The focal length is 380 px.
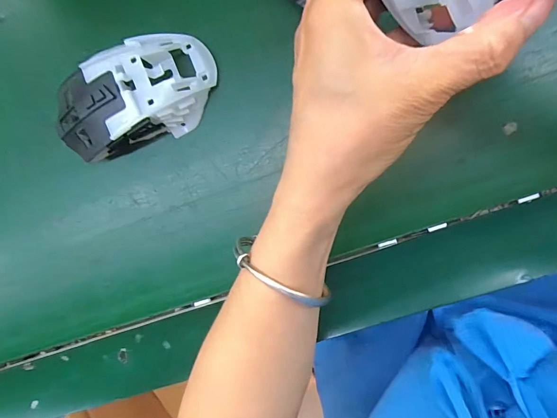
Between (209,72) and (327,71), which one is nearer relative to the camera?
(327,71)

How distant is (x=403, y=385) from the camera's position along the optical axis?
9.40 inches

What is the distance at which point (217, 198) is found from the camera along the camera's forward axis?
0.890ft

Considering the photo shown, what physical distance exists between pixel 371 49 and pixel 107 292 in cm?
25.6

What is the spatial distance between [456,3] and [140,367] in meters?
0.303

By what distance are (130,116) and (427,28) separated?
17.7 cm

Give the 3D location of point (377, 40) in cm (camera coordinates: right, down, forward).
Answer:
(3.9, -6.6, 14.9)

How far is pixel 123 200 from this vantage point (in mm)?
280

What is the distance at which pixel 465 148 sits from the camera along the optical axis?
256mm

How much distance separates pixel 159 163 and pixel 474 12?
211 mm

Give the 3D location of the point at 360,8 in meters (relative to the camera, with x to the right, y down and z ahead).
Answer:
(0.032, -0.078, 0.148)

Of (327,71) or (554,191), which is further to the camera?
(554,191)

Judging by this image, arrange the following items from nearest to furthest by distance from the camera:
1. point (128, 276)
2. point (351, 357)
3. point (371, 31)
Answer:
point (371, 31), point (128, 276), point (351, 357)

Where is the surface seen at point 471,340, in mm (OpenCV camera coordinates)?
(115, 78, 226)

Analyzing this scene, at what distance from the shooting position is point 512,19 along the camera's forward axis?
133 mm

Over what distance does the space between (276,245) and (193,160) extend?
119 millimetres

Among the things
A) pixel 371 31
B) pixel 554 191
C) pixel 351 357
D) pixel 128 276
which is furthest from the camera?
pixel 351 357

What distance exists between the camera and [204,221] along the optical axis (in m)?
0.274

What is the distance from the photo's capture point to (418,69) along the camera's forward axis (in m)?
0.146

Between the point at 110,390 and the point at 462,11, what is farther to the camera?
the point at 110,390

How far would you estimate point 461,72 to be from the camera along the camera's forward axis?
5.49 inches

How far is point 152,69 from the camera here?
0.242m

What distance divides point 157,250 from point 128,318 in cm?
6.2
